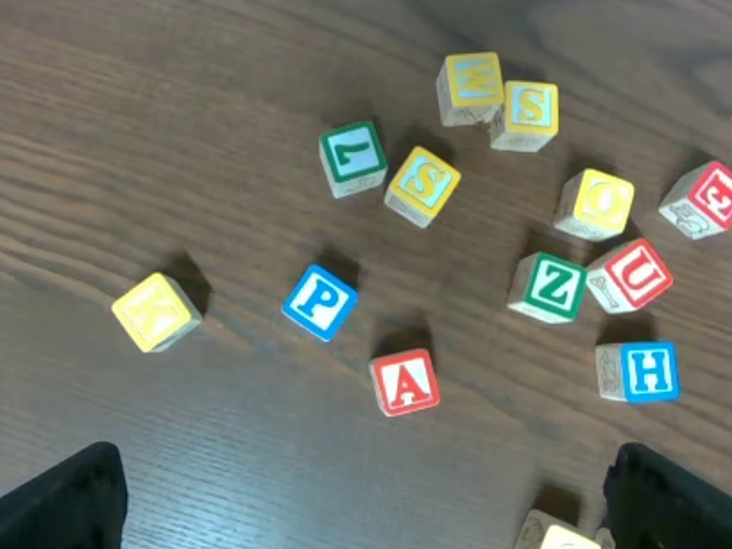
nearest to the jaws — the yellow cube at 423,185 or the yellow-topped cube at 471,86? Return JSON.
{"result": "yellow cube"}

